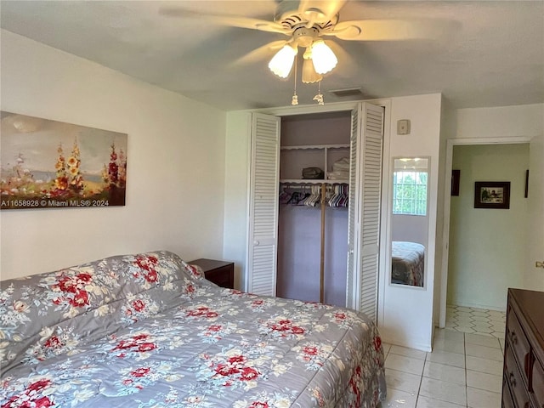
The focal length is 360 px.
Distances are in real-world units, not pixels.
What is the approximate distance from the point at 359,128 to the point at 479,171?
225 cm

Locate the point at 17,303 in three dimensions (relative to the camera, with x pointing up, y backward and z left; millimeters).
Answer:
(-487, -1750, 1252)

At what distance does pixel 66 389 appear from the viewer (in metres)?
1.37

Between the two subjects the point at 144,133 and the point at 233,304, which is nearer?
the point at 233,304

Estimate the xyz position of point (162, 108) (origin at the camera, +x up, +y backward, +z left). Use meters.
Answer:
(0.86, -3.19, 0.98)

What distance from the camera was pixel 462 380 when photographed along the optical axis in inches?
107

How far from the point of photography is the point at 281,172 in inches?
177

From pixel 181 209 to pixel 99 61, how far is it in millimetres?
1464

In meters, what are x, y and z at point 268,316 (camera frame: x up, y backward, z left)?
(-0.69, -2.20, 0.02)

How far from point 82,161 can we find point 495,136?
3.69 m

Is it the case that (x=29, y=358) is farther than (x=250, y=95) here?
No

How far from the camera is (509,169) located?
4324mm

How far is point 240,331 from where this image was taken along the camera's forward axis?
1957 mm

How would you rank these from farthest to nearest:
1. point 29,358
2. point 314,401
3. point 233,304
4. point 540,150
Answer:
point 540,150
point 233,304
point 29,358
point 314,401

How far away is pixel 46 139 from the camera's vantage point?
7.35ft

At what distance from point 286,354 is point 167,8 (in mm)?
1769

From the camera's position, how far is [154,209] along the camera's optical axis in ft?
10.3

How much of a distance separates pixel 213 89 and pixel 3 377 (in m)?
2.49

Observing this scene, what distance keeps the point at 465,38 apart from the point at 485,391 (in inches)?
94.3

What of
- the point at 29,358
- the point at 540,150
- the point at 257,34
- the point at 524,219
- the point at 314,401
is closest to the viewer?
the point at 314,401

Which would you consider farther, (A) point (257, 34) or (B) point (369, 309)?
(B) point (369, 309)

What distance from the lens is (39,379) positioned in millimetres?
1446

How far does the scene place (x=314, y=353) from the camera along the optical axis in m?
1.70
